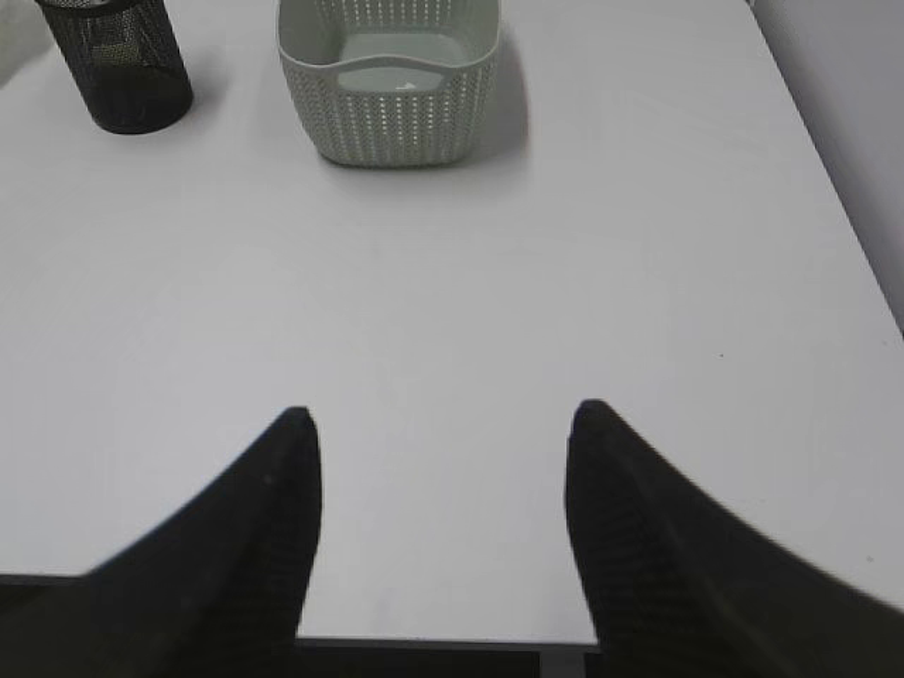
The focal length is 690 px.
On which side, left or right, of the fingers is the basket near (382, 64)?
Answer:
Left
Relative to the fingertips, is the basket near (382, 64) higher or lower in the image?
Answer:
Higher
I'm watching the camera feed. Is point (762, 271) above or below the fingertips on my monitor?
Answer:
Above
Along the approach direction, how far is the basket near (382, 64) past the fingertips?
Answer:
About 37 centimeters
